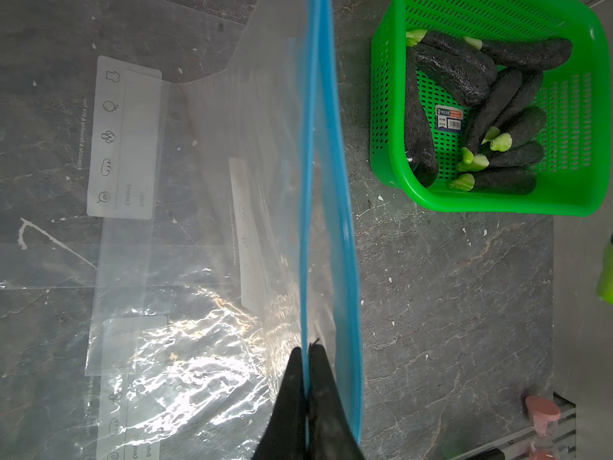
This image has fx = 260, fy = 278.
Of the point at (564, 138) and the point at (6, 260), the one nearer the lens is the point at (6, 260).
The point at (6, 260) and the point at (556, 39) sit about 679 millimeters from each other.
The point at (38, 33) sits 221 millimeters from the camera.
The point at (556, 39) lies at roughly 349 millimeters from the camera.
